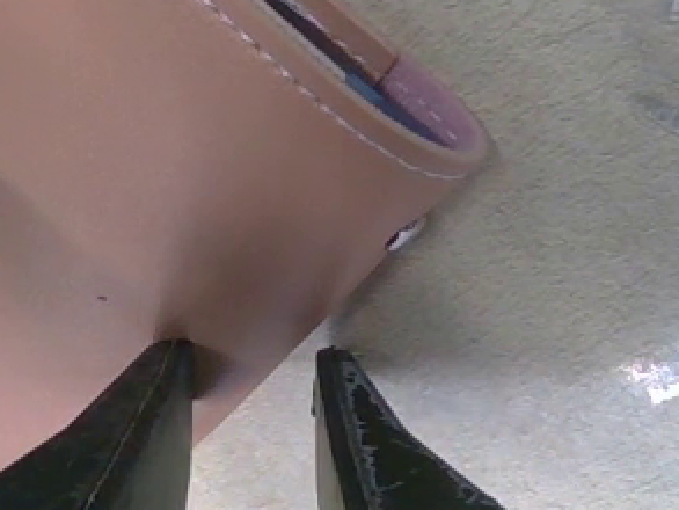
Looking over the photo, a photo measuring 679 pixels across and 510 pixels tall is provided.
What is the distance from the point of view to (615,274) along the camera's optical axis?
13.4cm

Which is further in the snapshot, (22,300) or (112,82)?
(22,300)

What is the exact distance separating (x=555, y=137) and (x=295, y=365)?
0.183 feet

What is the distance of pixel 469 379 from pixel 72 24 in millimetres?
75

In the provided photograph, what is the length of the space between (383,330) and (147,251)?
0.124ft

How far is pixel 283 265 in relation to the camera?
0.425ft

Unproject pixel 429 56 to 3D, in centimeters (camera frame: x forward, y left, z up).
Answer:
(12.7, -1.1, 2.5)

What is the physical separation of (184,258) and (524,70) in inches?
1.98

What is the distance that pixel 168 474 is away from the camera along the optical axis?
10.4 cm

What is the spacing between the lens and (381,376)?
153mm

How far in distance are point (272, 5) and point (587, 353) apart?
0.064 meters

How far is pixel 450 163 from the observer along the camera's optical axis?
0.392 ft

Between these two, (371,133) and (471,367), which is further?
(471,367)

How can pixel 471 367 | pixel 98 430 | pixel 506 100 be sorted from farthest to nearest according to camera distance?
pixel 471 367 → pixel 506 100 → pixel 98 430

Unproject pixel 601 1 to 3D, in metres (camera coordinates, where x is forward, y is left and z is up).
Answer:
(0.117, -0.031, 0.030)

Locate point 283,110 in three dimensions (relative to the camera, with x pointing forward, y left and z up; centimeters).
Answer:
(11.7, 0.7, 1.7)

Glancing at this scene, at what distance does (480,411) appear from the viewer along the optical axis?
15.1 centimetres

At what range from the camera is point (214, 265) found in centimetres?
13.2

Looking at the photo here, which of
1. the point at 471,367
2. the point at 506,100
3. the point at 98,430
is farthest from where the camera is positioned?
the point at 471,367

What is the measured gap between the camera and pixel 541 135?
0.418 ft

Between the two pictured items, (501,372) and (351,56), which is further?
(501,372)

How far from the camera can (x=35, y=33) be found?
0.120 meters

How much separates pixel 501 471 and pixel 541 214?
0.146ft
